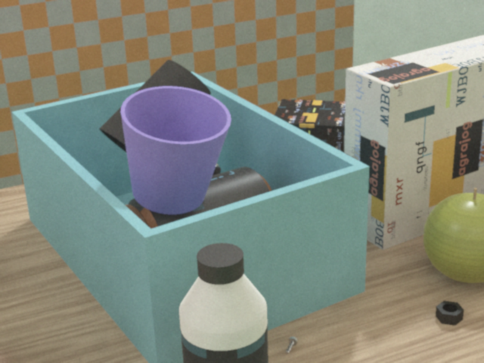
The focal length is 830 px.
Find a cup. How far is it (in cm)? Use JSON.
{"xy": [169, 162], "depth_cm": 65.0}
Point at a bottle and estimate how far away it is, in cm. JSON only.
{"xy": [223, 311], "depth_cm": 52.7}
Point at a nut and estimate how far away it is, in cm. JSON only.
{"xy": [449, 313], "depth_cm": 67.5}
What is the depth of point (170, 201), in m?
0.681
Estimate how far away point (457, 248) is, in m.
0.695
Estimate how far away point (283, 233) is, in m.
0.650
